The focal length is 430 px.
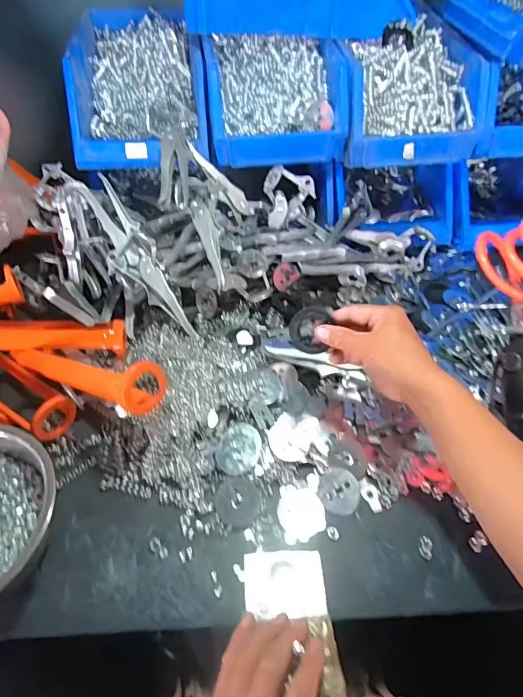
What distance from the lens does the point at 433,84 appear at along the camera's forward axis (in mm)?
655

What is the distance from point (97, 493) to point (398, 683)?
0.607m

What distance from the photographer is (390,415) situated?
50.7cm

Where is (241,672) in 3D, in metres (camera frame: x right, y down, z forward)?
(-0.015, 0.245, 0.328)

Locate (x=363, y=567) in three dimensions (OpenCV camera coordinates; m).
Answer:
(0.100, 0.215, 0.425)

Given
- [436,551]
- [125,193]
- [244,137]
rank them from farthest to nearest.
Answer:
[125,193]
[244,137]
[436,551]

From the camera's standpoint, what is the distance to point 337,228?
2.261 ft

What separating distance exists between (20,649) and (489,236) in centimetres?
65.0

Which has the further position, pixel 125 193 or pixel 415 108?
pixel 125 193

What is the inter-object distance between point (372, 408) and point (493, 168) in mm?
675

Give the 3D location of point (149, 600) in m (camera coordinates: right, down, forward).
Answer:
(-0.104, 0.234, 0.402)

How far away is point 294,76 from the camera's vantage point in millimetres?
667

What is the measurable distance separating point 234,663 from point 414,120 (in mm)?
696

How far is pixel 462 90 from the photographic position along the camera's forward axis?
0.644m

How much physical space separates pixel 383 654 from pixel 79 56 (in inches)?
42.35

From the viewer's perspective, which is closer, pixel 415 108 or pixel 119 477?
pixel 119 477

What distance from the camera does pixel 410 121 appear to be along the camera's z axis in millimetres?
635

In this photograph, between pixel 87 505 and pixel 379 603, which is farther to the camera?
pixel 87 505

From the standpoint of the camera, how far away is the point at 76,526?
0.448 m

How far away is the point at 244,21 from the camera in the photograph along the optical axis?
0.637 m

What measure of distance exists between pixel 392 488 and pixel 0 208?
61.1 centimetres

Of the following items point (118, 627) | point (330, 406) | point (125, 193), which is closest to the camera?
point (118, 627)

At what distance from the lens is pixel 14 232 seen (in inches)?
23.58
